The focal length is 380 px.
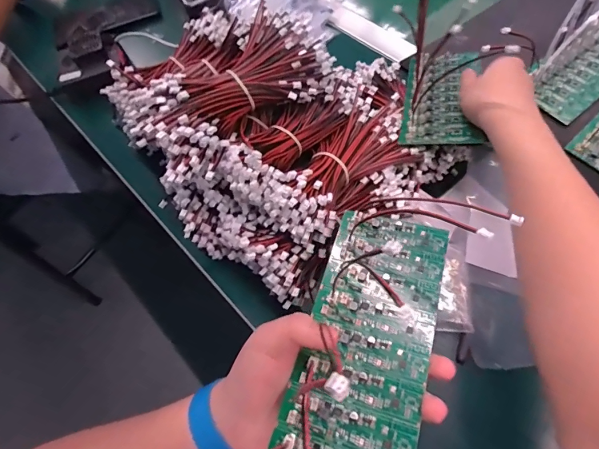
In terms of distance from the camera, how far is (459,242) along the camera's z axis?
34.7 cm

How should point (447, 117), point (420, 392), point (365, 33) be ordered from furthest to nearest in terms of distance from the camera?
point (365, 33) > point (447, 117) > point (420, 392)

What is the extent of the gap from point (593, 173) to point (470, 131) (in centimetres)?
15.7

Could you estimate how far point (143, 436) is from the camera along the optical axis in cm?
29.1

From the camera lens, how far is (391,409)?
23.7 cm

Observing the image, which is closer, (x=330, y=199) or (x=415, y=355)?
(x=415, y=355)

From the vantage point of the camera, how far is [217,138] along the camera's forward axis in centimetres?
30.7

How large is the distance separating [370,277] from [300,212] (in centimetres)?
7.6

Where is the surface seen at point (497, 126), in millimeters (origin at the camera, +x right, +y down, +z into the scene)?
(160, -79, 282)

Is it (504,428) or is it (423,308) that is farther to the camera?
(504,428)

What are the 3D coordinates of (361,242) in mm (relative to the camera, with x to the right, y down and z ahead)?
(49, 13, 287)

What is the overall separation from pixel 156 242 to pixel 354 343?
3.465 feet

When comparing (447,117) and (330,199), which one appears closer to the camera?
(330,199)

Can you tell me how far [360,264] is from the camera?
0.282 meters

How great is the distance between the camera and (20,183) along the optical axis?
810 mm

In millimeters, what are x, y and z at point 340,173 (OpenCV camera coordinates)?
(38, -46, 332)

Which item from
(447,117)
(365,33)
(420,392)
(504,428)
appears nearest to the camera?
(420,392)

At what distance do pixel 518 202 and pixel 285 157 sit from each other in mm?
194

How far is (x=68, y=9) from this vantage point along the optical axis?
2.080ft

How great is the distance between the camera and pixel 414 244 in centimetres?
28.0

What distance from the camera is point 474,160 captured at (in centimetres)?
38.6

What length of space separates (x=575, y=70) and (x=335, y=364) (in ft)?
1.463

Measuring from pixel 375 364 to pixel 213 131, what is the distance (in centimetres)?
20.9
